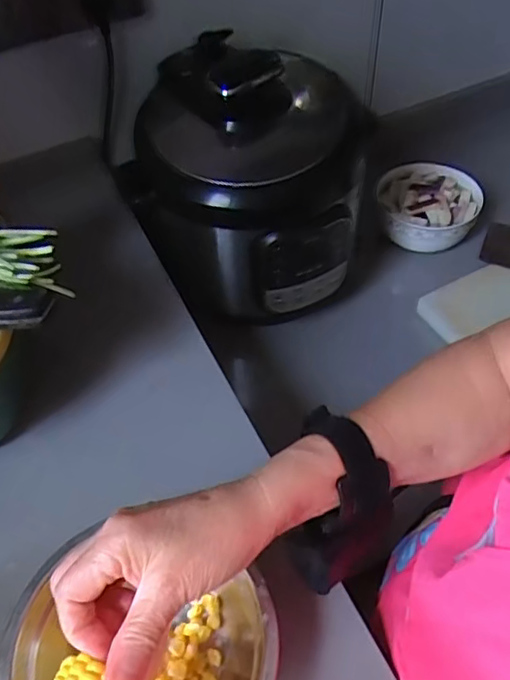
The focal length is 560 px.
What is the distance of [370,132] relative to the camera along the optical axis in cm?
77.1

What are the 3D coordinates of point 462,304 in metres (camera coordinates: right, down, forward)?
(0.286, -0.049, 0.773)

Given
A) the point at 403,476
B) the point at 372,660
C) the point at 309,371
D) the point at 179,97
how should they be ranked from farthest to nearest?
the point at 309,371 > the point at 179,97 > the point at 372,660 > the point at 403,476

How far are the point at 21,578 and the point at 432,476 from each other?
0.318 metres

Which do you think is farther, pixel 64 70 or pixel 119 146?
pixel 119 146

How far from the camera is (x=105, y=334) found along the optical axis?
681 mm

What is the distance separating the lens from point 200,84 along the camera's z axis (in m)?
0.606

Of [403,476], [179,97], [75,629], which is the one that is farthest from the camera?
[179,97]

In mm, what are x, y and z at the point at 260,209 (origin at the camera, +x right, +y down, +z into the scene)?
(6, -136, 596)

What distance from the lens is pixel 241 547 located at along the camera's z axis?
283 millimetres

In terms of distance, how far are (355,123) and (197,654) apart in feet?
2.091

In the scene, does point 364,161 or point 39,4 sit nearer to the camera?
point 39,4

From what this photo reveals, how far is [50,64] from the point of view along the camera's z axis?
688 millimetres

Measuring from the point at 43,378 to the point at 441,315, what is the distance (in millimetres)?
536

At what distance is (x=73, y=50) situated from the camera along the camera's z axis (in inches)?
27.31

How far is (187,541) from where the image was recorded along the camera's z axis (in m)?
0.276

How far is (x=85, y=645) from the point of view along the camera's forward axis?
26.9 cm

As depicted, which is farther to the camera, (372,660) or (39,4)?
(39,4)

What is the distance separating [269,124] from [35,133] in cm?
30.1

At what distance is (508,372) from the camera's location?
0.351 m

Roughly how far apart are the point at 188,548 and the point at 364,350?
1.715 ft

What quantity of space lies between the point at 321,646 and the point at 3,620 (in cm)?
23.5

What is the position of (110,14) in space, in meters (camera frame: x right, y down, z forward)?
(-0.168, -0.379, 0.674)
